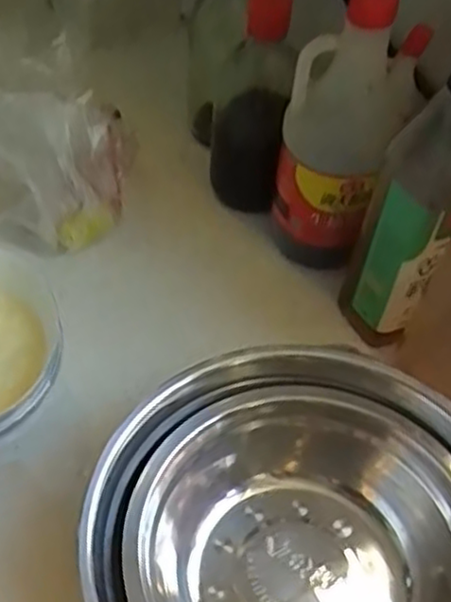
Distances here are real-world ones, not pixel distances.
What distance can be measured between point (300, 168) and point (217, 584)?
0.988 ft

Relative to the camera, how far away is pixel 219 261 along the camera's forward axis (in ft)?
2.023

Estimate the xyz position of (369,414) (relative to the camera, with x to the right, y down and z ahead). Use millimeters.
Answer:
(91, 73, 460)

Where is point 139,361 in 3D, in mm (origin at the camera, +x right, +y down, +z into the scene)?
(-68, 48, 549)

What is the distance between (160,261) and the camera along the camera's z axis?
2.003 ft

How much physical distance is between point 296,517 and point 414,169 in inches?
9.34

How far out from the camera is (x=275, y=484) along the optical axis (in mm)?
471

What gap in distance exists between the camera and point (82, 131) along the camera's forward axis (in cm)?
55.9

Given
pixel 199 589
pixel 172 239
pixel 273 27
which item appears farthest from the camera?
pixel 172 239

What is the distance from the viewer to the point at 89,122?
558 millimetres

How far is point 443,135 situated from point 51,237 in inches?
12.83

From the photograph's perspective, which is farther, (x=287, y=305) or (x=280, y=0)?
(x=287, y=305)

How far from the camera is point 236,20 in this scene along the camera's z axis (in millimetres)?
616

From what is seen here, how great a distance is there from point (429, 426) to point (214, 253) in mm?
245

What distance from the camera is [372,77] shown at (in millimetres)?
504

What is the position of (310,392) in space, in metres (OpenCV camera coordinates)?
(0.054, 0.060, 0.461)

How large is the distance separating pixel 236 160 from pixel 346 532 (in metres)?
0.320

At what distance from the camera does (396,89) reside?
20.65 inches

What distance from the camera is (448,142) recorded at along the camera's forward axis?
446 mm

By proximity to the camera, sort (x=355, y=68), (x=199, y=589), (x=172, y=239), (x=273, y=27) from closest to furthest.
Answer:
(x=199, y=589)
(x=355, y=68)
(x=273, y=27)
(x=172, y=239)

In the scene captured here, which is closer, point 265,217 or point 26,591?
point 26,591

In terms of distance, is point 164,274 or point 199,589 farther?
point 164,274

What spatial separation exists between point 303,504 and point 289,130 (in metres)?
0.268
